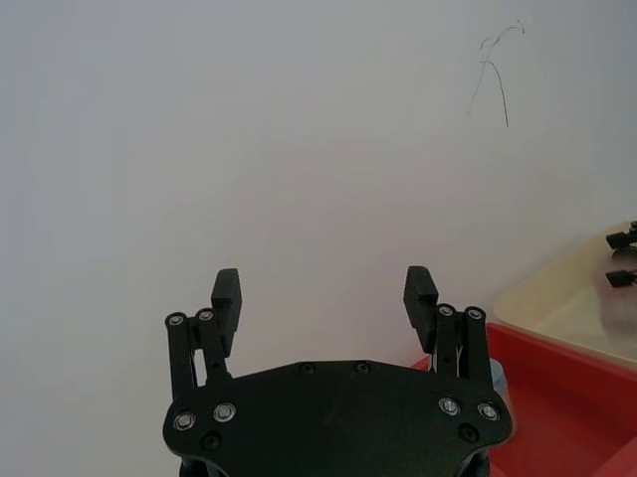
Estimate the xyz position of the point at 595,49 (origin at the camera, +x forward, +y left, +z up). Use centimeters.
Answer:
(67.6, -47.9, 32.0)

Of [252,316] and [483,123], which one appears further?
[483,123]

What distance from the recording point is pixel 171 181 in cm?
41.0

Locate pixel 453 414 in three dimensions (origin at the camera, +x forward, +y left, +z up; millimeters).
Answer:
(106, -36, -50)

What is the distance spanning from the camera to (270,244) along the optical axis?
45.4 cm

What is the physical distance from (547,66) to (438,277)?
400 mm

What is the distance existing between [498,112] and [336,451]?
0.615 metres

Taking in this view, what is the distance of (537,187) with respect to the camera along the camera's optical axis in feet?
2.097

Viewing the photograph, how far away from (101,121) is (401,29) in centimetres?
38.4

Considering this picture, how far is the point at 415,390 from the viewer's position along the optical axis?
0.371ft

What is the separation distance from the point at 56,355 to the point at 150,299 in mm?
99

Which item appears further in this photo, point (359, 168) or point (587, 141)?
point (587, 141)

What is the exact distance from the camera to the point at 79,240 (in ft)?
1.247

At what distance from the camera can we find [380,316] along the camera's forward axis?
0.519 meters

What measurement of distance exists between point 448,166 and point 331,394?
1.654ft

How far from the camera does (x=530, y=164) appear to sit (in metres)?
0.629

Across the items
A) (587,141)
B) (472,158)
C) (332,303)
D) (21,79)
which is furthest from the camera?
(587,141)

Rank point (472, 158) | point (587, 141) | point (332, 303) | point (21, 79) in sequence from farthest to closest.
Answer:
point (587, 141) > point (472, 158) > point (332, 303) > point (21, 79)

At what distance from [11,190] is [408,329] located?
0.475 m

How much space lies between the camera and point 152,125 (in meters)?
0.399

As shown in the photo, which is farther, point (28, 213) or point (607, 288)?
point (607, 288)

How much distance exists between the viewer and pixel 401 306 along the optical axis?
0.531 metres

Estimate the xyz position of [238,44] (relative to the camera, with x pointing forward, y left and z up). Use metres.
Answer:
(0.427, 0.090, 0.207)
